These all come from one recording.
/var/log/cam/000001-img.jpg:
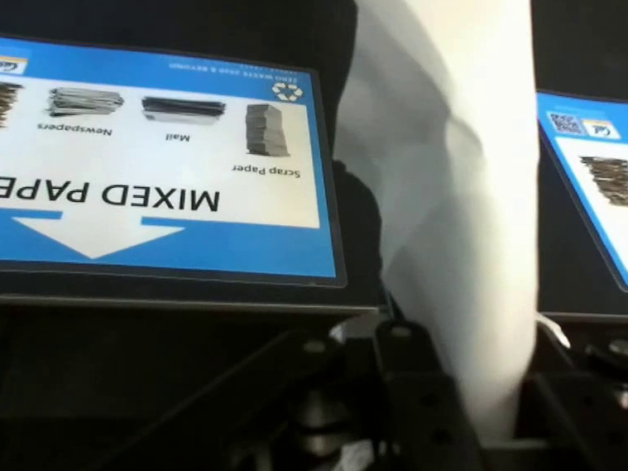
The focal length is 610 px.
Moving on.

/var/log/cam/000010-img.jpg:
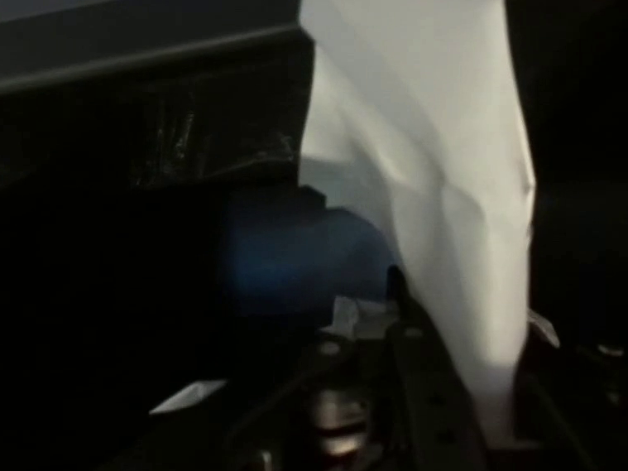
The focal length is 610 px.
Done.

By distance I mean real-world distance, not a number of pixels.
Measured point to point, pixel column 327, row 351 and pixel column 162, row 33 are 8.0cm apart.
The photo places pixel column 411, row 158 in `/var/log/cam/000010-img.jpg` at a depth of 12.5cm.
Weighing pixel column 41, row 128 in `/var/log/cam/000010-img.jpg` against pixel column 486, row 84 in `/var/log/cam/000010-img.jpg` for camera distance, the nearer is pixel column 486, row 84 in `/var/log/cam/000010-img.jpg`.
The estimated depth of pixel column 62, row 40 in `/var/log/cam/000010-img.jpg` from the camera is 14.4cm.
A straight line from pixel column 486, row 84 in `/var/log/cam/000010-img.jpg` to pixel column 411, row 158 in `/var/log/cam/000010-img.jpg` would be 2.1cm long.
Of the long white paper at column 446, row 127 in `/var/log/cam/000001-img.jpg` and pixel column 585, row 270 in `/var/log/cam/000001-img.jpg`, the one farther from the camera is pixel column 585, row 270 in `/var/log/cam/000001-img.jpg`.
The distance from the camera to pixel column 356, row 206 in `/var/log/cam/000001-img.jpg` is 40.3cm.
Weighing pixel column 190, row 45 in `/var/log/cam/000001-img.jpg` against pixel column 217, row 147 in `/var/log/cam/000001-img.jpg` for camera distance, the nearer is pixel column 217, row 147 in `/var/log/cam/000001-img.jpg`.
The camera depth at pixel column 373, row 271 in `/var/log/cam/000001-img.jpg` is 36.9cm.
